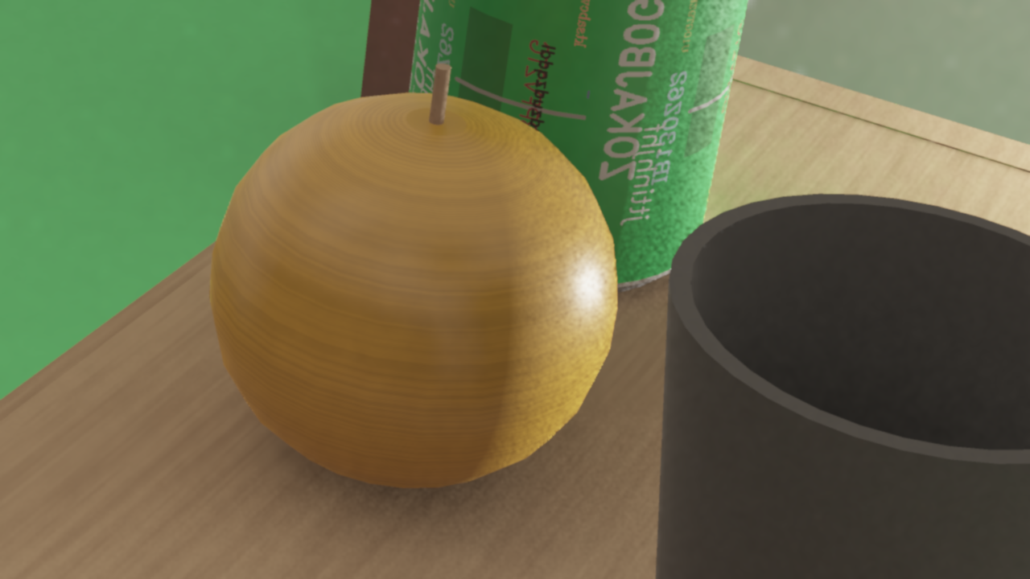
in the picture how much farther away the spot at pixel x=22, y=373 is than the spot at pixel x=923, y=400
2350 mm

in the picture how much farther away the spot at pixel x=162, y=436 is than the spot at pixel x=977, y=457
122 mm

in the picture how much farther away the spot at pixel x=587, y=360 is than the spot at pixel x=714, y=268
55 mm

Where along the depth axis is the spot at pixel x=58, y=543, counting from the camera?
375 mm

